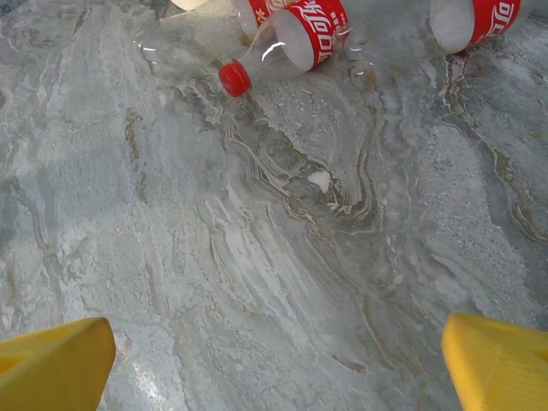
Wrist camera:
If the arm picks up the bottle at 400,33 and sets it down on the red cap at 233,76, is its sideways motion in the image leftward? Yes
Splitting the image with a vertical line between the red cap at 233,76 and the bottle at 400,33, is the red cap at 233,76 in the left or right part? Left
